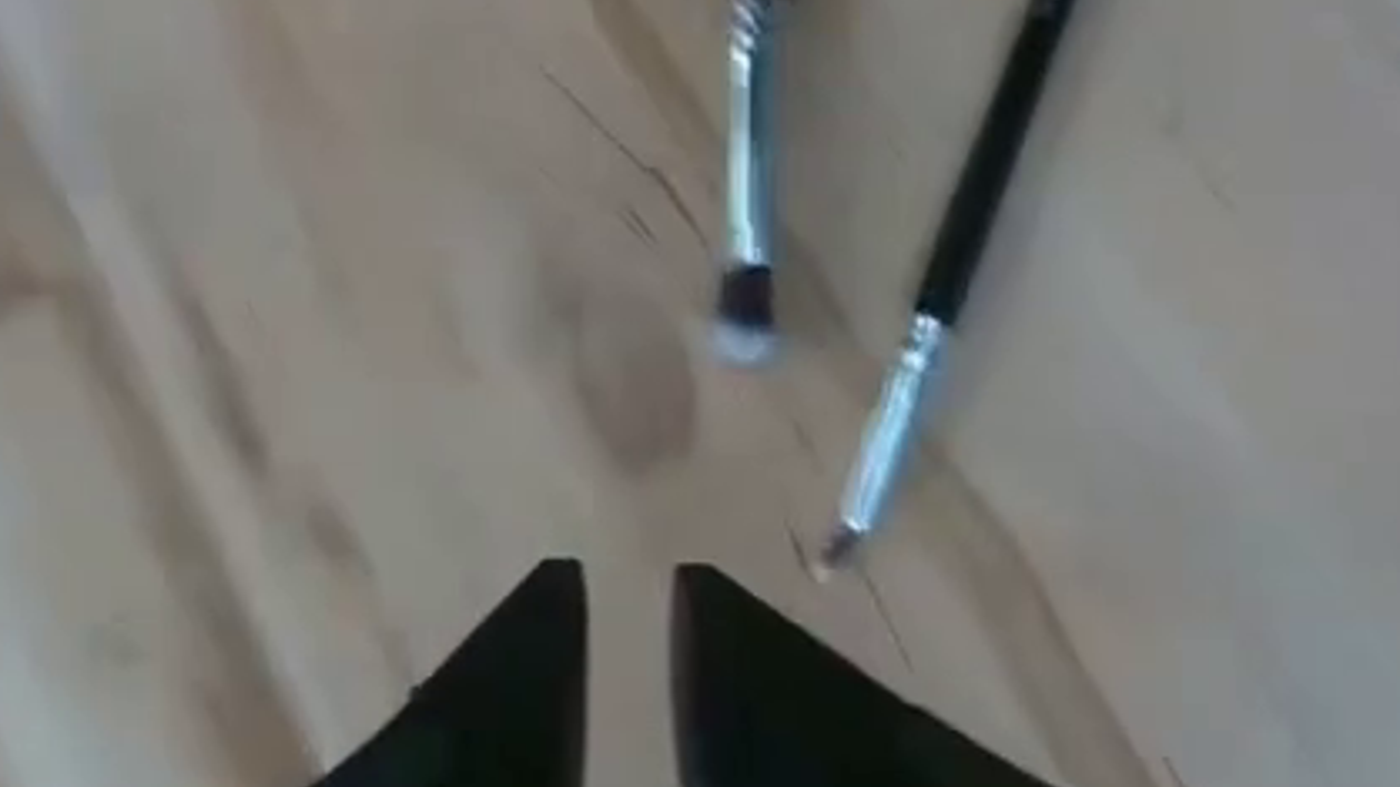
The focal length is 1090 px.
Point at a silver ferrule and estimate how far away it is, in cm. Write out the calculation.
Pixel: (885, 443)
Edge pixels: (854, 530), (933, 320)
Size in the image = √((933 - 854)² + (530 - 320)²) = 224 px
True size ≈ 3.1 cm
Depth = focal length × true size / size in the image = 1090 × 3.1 / 224 = 15.1 cm
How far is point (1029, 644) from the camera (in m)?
0.142
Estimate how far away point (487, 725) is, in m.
0.070
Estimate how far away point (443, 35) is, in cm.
17.3
